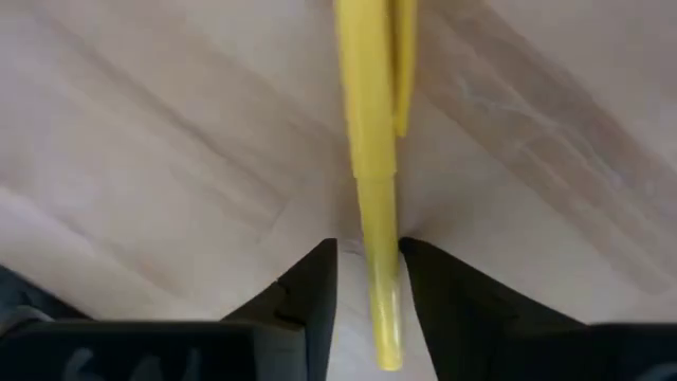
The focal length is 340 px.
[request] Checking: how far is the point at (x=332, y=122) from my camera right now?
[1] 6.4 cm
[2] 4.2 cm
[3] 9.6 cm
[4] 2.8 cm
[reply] [3]
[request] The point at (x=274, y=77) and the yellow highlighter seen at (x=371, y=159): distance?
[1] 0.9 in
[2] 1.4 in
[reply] [2]
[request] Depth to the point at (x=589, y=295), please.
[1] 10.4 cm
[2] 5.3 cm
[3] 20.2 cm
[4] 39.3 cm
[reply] [1]
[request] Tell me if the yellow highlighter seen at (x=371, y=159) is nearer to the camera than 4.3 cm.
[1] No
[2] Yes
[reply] [1]
